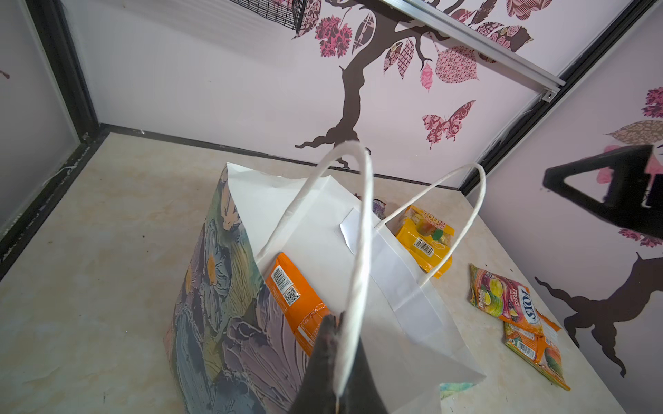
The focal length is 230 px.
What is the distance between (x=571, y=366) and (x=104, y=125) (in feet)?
3.927

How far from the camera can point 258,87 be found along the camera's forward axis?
55.2 cm

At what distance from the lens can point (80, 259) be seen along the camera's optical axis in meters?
0.336

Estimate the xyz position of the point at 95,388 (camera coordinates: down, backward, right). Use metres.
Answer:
(0.205, -0.263, -0.273)

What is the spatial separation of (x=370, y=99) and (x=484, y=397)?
2.164ft

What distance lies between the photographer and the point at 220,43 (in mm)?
479

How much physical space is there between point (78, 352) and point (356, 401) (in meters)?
0.402

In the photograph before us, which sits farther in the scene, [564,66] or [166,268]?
[564,66]

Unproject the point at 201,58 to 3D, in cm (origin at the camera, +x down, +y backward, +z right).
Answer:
(-27.4, -48.8, -28.2)

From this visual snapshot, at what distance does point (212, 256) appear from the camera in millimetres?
160

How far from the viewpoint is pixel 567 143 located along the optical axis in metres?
0.704

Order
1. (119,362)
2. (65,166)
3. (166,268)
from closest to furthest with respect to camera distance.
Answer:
(119,362) < (166,268) < (65,166)

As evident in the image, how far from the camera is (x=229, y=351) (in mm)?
144

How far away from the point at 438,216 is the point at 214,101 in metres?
0.709

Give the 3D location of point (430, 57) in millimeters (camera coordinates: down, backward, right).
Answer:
(-341, -606, 252)

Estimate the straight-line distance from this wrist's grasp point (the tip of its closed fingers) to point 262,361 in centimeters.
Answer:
5.7

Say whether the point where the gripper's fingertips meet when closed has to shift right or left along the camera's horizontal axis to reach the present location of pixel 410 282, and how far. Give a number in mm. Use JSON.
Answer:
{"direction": "right", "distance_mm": 71}

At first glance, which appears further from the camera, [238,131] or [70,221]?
[238,131]

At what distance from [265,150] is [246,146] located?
0.050 metres

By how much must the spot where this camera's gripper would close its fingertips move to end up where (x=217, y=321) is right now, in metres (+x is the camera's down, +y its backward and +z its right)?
(0.027, -0.061, -0.078)

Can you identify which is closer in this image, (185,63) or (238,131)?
(185,63)

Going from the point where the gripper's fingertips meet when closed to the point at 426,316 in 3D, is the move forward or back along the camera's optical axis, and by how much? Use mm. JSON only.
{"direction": "forward", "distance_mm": 111}

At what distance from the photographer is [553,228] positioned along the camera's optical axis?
0.715 meters

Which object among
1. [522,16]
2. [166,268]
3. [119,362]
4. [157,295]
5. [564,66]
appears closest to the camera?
[119,362]

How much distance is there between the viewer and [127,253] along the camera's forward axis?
1.188 feet

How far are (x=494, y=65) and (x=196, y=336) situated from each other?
2.860 feet

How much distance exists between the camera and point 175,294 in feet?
1.149
